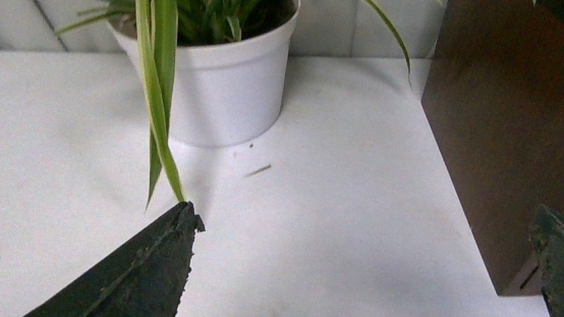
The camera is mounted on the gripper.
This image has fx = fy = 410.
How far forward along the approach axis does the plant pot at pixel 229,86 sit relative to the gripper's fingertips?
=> 26.7 cm.
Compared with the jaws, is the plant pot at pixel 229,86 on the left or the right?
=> Left.
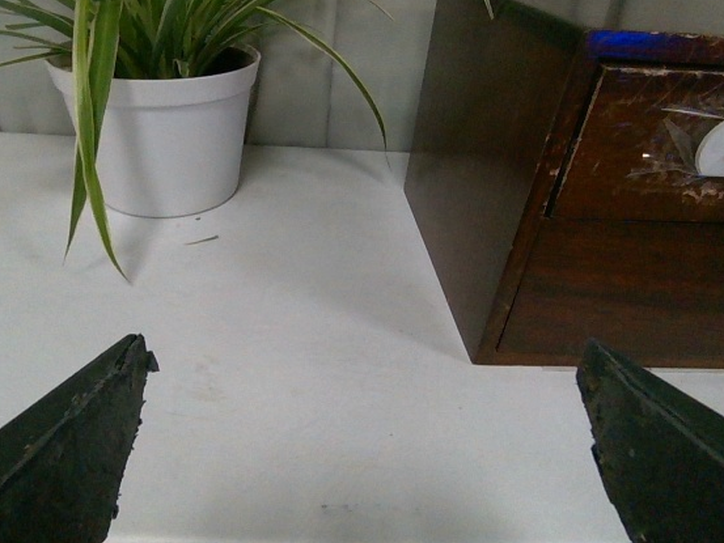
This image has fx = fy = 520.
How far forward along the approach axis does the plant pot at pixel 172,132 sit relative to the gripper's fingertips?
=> 33.7 cm.
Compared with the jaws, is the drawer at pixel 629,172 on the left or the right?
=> Right.
